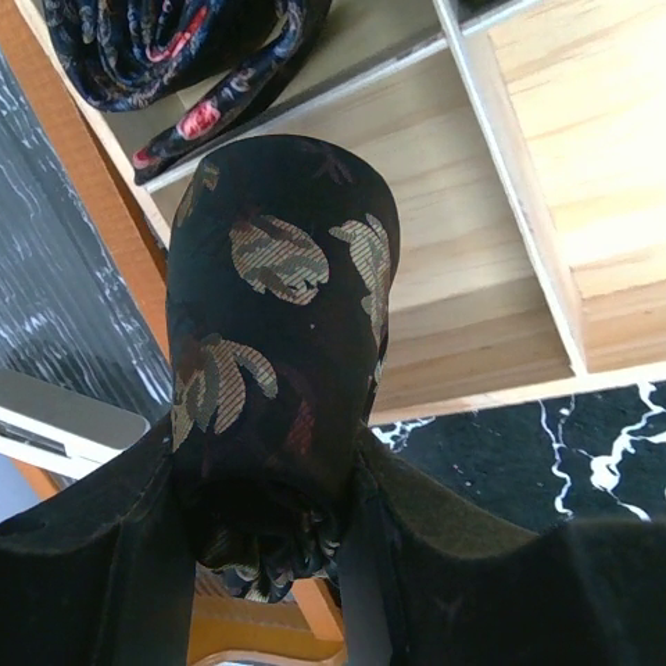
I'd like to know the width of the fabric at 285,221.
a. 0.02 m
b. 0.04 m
b
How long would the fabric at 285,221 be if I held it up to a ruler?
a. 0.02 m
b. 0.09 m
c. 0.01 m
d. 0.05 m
b
